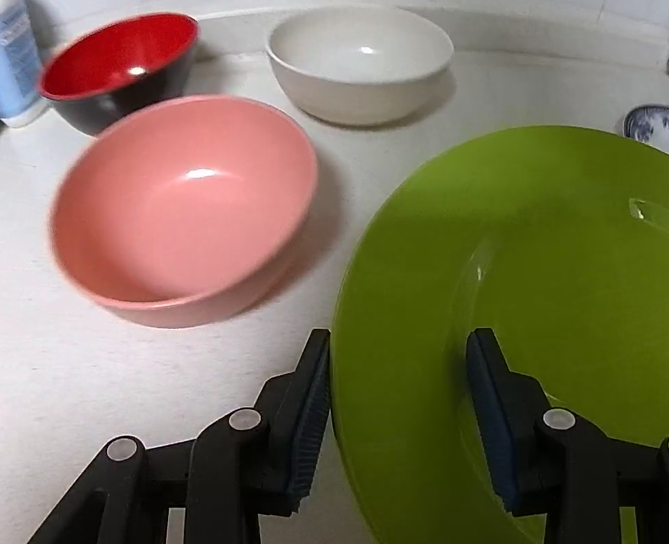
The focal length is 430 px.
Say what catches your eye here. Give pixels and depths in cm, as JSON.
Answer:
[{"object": "pink bowl", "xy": [186, 212], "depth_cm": 21.8}, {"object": "green plate", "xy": [580, 313], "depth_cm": 13.6}]

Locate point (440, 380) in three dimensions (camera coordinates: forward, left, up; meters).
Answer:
(0.115, -0.029, -0.031)

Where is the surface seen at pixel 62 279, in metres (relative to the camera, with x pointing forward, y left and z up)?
(0.210, 0.158, -0.008)

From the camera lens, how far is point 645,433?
0.109 m

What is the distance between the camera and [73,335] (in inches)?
7.51

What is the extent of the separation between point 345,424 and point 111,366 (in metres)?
0.137

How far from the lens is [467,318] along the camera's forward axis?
13.4 cm

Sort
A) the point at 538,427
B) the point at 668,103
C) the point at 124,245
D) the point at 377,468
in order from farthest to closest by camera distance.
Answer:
1. the point at 668,103
2. the point at 124,245
3. the point at 377,468
4. the point at 538,427

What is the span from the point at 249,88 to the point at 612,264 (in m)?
0.286

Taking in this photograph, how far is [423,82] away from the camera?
0.762ft

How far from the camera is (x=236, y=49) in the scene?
1.109 feet

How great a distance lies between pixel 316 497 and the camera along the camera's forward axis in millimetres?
153

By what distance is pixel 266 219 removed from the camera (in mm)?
210

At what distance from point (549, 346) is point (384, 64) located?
258 millimetres

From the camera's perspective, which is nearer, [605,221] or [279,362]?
[605,221]

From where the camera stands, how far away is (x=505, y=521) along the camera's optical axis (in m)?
0.093

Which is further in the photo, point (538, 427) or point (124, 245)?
point (124, 245)

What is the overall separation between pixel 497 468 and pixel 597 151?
0.150 metres
